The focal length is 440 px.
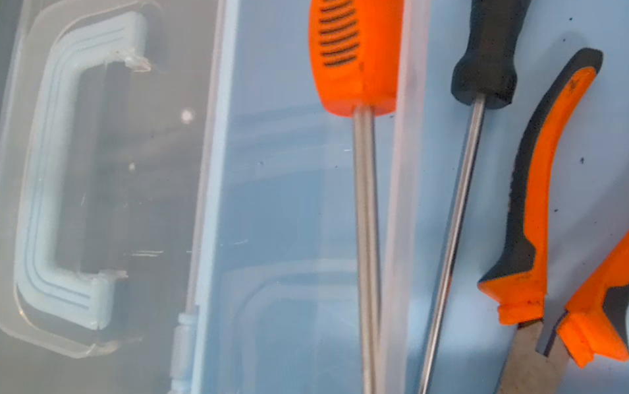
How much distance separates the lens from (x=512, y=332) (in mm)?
157

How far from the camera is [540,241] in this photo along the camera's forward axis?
146 millimetres

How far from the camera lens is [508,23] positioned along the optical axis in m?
0.161

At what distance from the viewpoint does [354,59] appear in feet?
0.309

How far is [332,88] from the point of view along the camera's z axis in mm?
97

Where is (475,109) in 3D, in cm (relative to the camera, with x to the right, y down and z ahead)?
(6.2, -3.1, 16.4)

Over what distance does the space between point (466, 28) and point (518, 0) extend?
0.075 ft

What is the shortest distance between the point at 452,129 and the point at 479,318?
70 mm

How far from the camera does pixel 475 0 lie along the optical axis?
16.8 cm

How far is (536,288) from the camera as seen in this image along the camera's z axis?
14.4 centimetres

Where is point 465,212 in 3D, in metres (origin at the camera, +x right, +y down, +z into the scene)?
(0.061, 0.006, 0.169)

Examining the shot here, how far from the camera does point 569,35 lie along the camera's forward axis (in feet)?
0.549

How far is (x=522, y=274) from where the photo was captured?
145mm

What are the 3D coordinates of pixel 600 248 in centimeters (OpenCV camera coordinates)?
(10.6, 1.8, 15.2)
